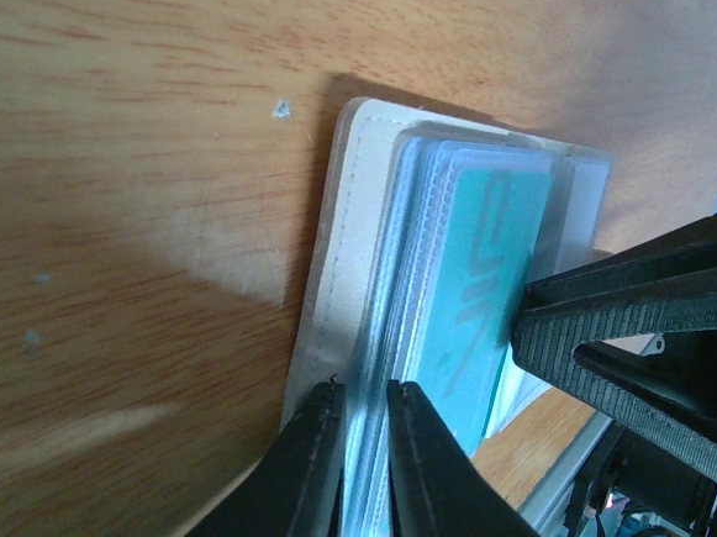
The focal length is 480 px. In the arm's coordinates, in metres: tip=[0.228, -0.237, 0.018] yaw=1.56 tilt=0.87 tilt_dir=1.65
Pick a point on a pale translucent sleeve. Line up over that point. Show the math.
Pale translucent sleeve: at (400, 241)
Where the gripper would land: (365, 407)
Error right in the image ≈ 0.010 m
Error up in the image ≈ 0.033 m
Image right, in the arm's axes = (cos(yaw), sin(yaw)) = (cos(1.56), sin(1.56)) = (0.011, 1.000)
Image up, in the arm's axes = (-sin(yaw), cos(yaw)) = (-1.000, 0.011)
Move = error right × image right + error up × image up = 0.010 × (0.011, 1.000) + 0.033 × (-1.000, 0.011) = (-0.033, 0.010) m
Target = tip + move = (0.228, -0.237) + (-0.033, 0.010) = (0.195, -0.227) m
Length of the move = √((-0.033)² + 0.010²) = 0.034 m
Lined up before moving (within 0.02 m)? 0.034 ≥ 0.02, so no
